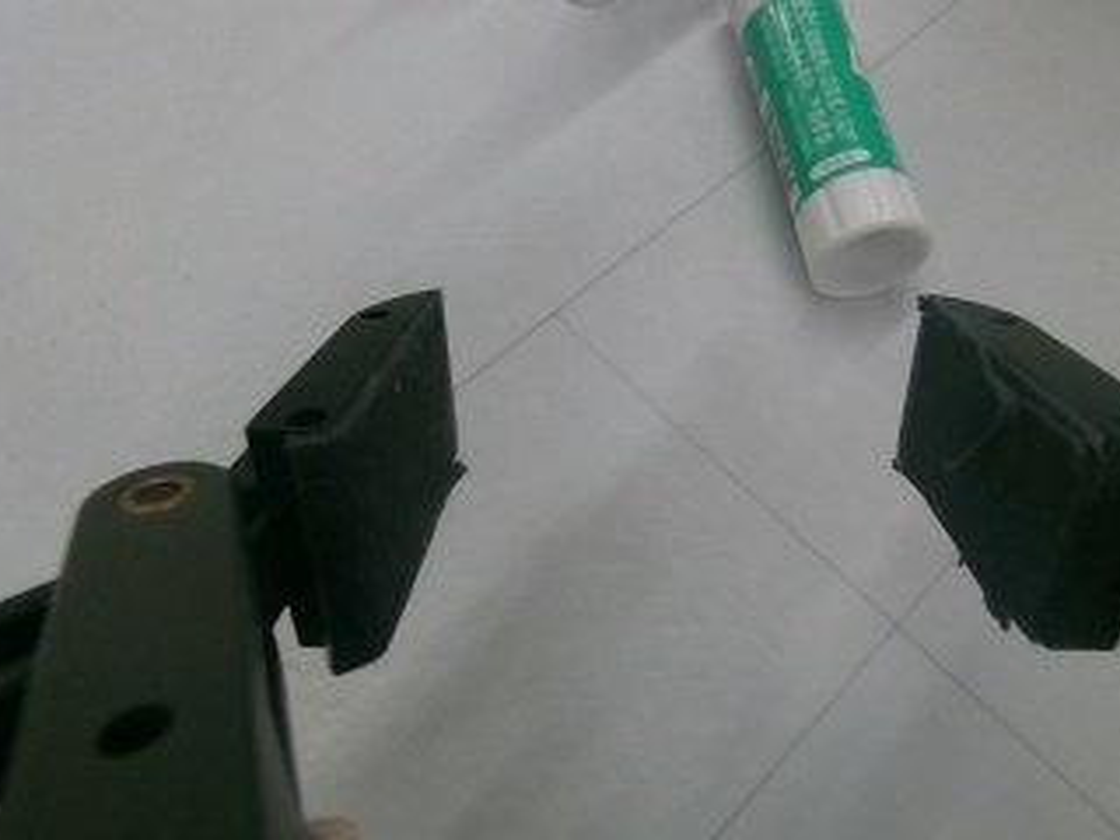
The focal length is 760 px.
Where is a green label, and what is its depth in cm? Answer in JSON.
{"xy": [817, 103], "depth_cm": 16.1}
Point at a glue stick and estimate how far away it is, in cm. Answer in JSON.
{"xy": [862, 236], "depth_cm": 14.8}
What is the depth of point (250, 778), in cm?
4.9
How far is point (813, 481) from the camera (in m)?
0.149
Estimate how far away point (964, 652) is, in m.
0.135
